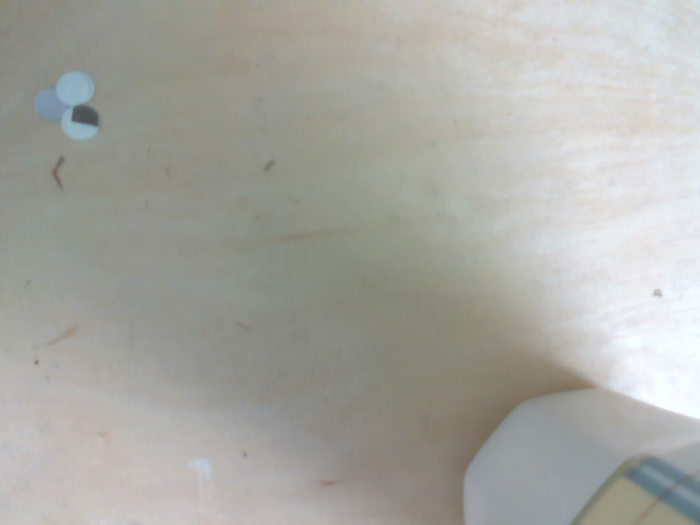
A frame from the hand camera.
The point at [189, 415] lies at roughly 6.6 in from the camera.
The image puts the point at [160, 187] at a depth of 6.4 in.
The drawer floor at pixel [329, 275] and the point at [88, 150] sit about 2.6 in from each other.
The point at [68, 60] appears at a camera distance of 6.2 in.
